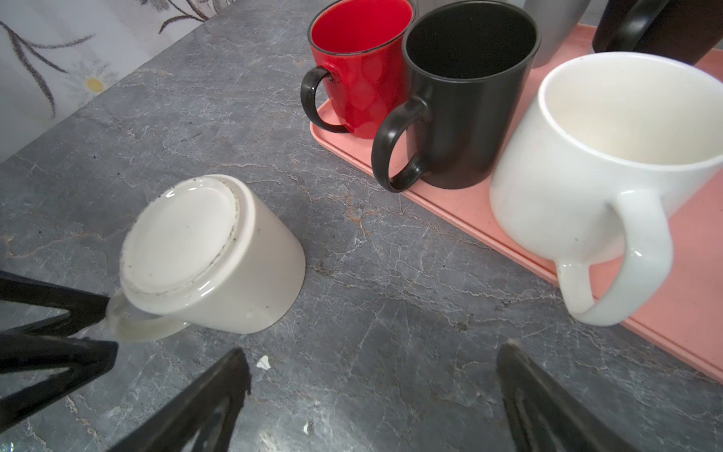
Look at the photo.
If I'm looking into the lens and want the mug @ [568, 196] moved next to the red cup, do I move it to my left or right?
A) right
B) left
A)
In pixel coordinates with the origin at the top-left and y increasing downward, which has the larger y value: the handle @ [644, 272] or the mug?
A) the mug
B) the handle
B)
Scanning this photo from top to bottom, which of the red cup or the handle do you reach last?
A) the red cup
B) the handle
B)
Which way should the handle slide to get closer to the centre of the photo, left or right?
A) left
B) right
A)
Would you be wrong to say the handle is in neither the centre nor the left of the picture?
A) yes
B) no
B)
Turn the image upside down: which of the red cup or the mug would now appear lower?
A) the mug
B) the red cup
B)
